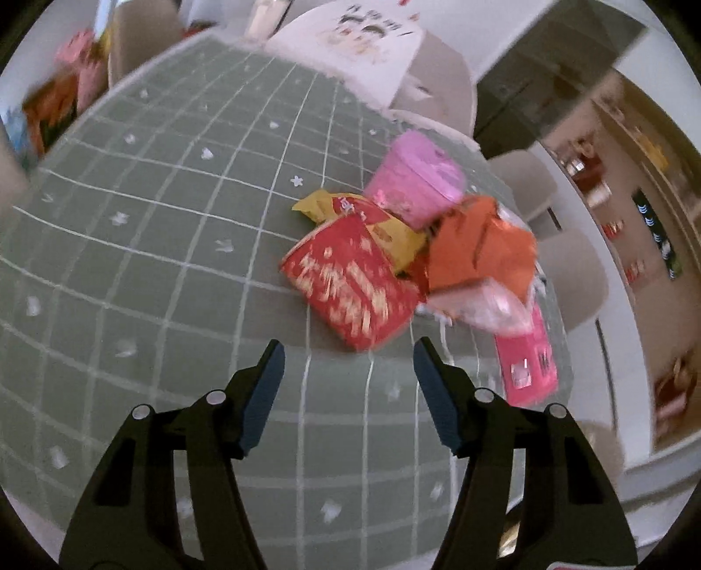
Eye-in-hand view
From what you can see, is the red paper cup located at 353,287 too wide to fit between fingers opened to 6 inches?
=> No
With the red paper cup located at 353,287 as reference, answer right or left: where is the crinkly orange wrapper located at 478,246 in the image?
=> Right
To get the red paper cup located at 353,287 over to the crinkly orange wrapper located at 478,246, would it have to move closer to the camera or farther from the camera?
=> Farther
